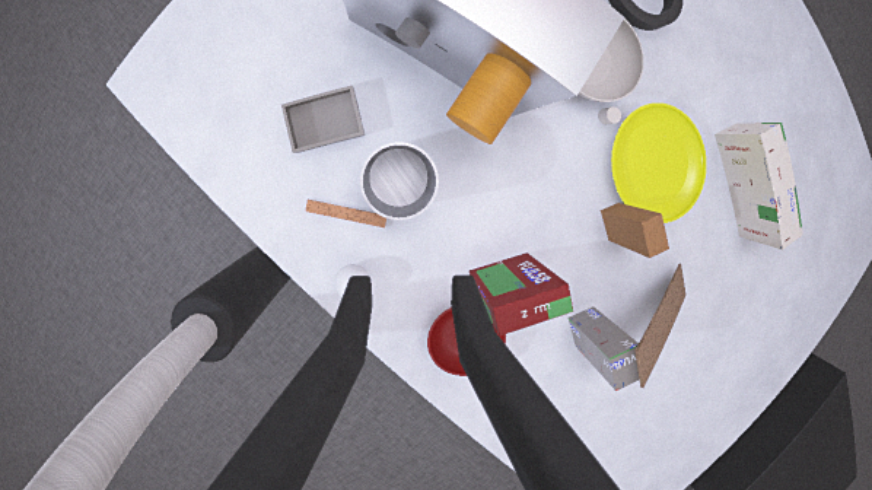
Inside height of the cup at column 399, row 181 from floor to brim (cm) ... 7.9 centimetres
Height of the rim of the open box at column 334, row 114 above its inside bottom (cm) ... 1.7 centimetres
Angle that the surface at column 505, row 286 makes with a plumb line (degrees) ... 0 degrees
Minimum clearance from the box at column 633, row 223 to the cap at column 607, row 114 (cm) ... 9.5 centimetres
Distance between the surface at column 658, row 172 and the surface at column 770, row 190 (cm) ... 15.3 centimetres
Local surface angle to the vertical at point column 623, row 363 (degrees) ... 90 degrees
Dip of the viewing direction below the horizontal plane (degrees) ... 77 degrees
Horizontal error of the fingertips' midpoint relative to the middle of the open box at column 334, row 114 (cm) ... 11.6 centimetres
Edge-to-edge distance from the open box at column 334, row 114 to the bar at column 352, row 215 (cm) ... 5.3 centimetres
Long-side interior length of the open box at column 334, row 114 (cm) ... 7.1 centimetres
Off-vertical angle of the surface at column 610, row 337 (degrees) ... 0 degrees
